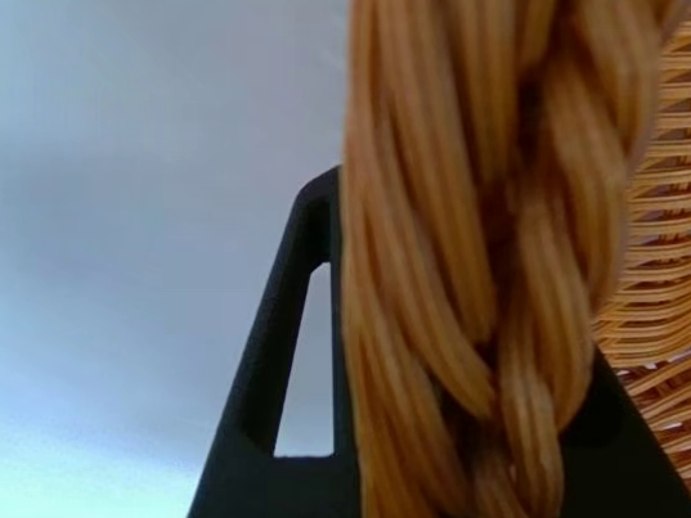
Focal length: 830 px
Camera-to-pixel (214, 338) range? Give it in centimetres. Just the number.
19.6
Find the real distance, not the image one, between pixel (93, 297) and pixel (214, 338). Give it in centimetres. Just the number.
3.0
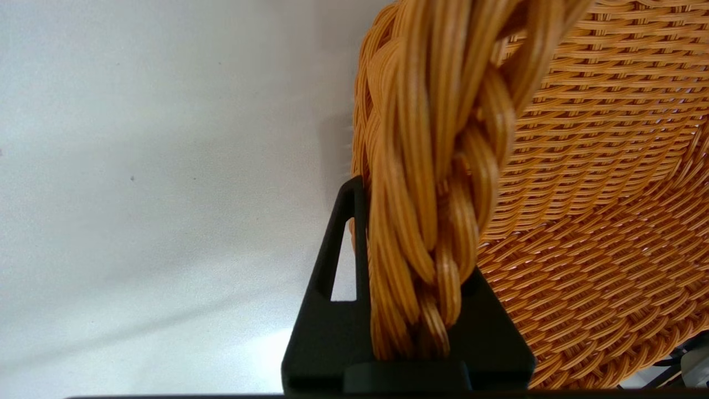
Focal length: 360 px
Camera-to-pixel (314, 115) range? Give it in centimetres. Just the number.
16.6
Find the real distance, not the image one, between pixel (96, 252) and pixel (235, 259). Give it in centimetres. Just the number.
6.4
